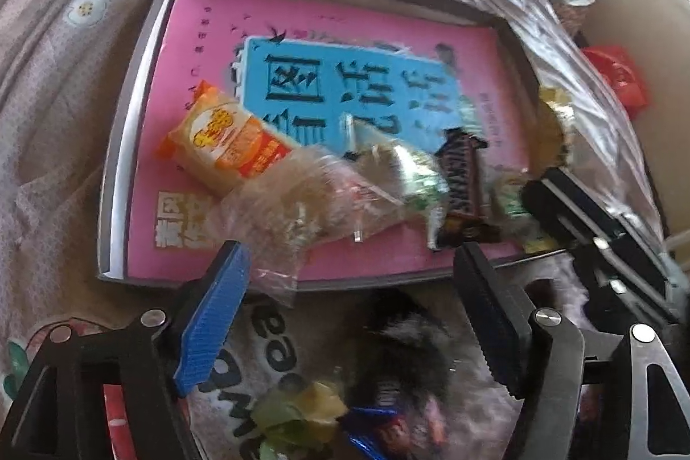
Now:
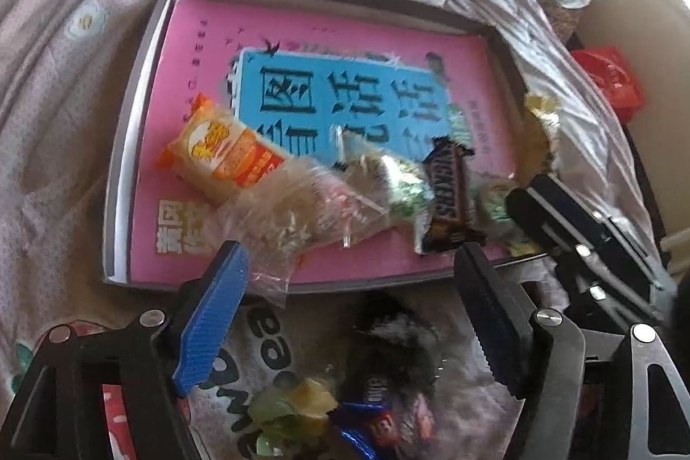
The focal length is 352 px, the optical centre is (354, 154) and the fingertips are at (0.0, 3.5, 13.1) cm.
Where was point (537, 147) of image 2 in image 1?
[551, 140]
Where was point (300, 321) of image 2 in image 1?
[306, 320]
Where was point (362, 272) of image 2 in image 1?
[373, 268]
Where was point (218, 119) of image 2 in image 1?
[222, 107]
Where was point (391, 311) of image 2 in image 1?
[404, 309]
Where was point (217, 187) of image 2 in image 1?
[220, 178]
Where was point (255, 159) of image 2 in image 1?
[261, 147]
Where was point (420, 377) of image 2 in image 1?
[433, 379]
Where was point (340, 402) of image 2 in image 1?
[350, 407]
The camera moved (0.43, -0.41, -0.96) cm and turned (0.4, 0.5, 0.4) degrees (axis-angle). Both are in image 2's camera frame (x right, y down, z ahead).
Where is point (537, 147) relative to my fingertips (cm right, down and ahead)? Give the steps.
Match in image 1: (551, 140)
Lens distortion: too large to triangulate
Depth: about 22.7 cm
Right of the camera: about 13.0 cm
Down from the camera: about -0.5 cm
From the fingertips = (right, down, depth) - fingertips = (13.0, -0.5, 22.7) - (0.0, 3.5, 13.1) = (13.0, -4.0, 9.6) cm
Between the fingers? no
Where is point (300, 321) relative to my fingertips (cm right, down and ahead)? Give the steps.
Match in image 1: (306, 320)
Lens distortion: too large to triangulate
Depth: about 17.2 cm
Right of the camera: about -2.9 cm
Down from the camera: about 8.9 cm
From the fingertips = (right, down, depth) - fingertips = (-2.9, 8.9, 17.2) - (0.0, 3.5, 13.1) = (-2.9, 5.4, 4.1) cm
Between the fingers? no
